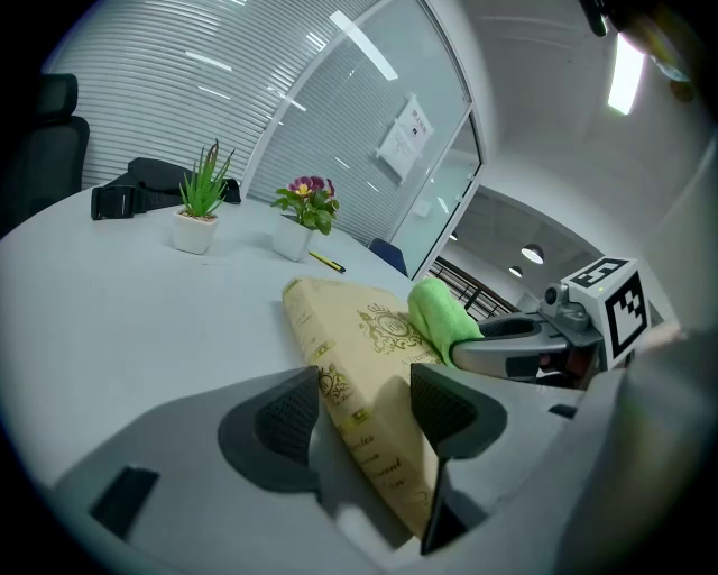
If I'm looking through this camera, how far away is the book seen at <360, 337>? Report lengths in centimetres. That's 12.5 cm.
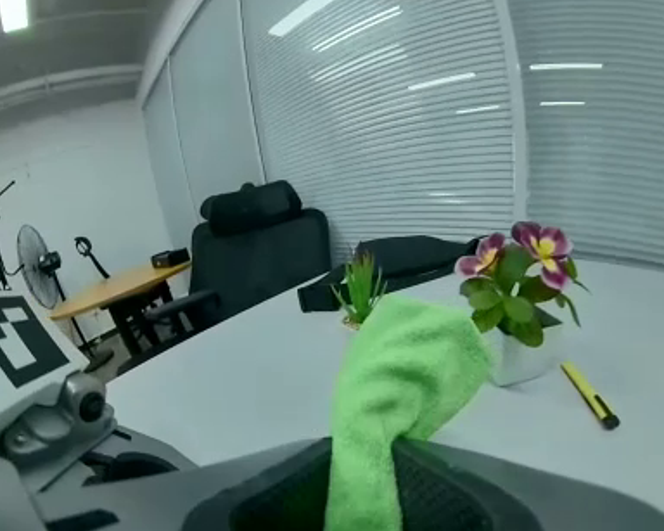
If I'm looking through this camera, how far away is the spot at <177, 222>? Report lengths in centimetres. That's 249.3 cm.
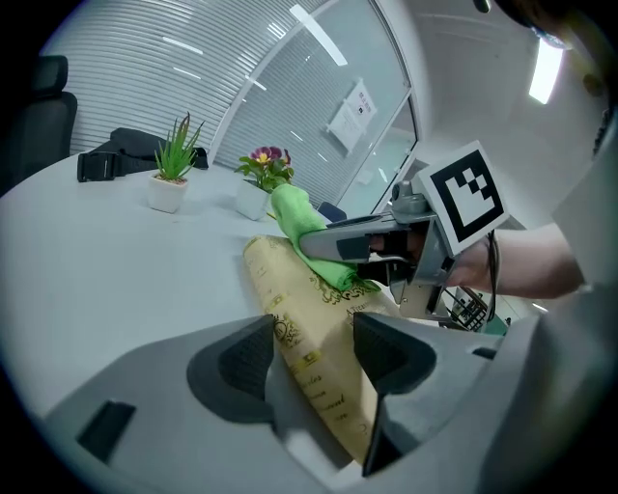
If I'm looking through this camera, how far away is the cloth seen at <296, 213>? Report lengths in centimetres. That's 15.6 cm.
